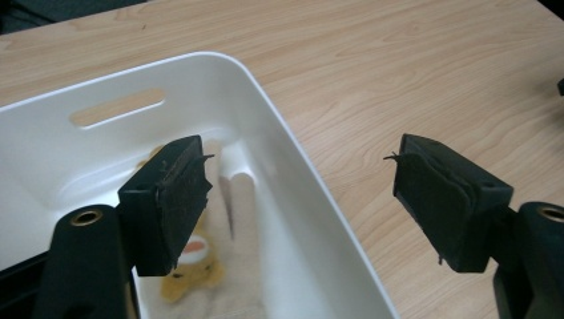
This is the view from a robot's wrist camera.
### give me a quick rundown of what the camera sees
A white plastic bin with a cut-out handle sits on a light wood-grain table. Inside it is a fuzzy beige and yellow-orange item with what looks like an animal face. Two black gripper fingers with frayed pads are in the foreground, one over the bin and the other over the table.

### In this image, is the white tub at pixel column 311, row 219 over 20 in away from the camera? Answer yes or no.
no

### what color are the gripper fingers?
Black

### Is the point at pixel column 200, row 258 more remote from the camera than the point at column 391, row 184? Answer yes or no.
no

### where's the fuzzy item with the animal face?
It's inside the white plastic bin.

